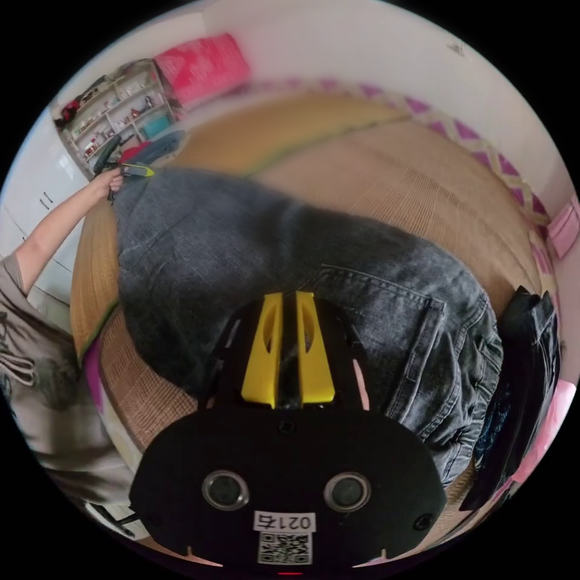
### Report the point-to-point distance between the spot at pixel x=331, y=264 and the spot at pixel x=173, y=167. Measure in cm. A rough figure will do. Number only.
58

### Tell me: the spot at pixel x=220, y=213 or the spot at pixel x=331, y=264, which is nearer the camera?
spot at pixel x=331, y=264

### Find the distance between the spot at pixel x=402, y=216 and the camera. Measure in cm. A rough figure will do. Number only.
26

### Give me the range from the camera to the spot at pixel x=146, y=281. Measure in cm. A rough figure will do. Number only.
22

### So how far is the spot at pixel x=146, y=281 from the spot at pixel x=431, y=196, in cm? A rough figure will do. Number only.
62

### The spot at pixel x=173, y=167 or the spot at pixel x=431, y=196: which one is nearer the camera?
spot at pixel x=431, y=196

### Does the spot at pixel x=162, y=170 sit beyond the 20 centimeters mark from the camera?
Yes.

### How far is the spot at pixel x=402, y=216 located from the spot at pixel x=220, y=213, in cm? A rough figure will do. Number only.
33

